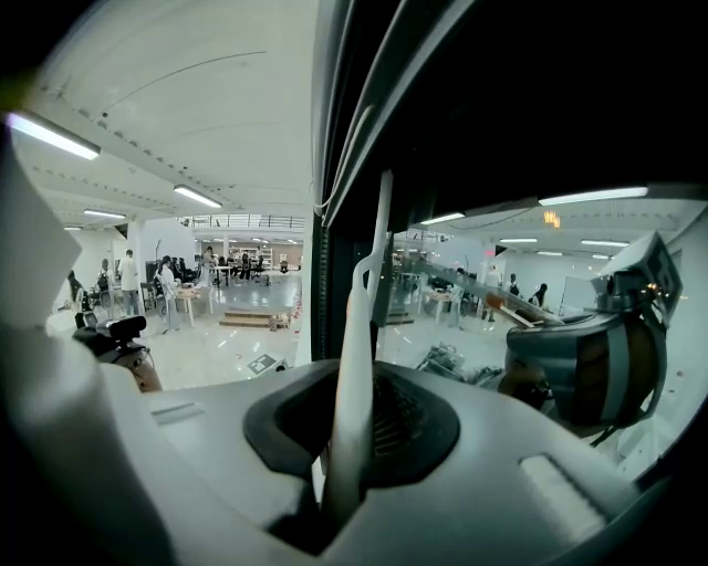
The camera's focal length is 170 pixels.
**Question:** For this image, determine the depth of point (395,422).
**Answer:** Roughly 6.8 centimeters from the viewpoint.

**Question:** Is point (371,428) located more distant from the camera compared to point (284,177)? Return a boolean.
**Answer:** false

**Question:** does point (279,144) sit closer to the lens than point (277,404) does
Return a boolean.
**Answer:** false

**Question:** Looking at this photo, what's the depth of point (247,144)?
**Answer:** The depth is 132.3 centimeters.

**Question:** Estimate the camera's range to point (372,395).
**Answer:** It's 7.6 centimeters away.

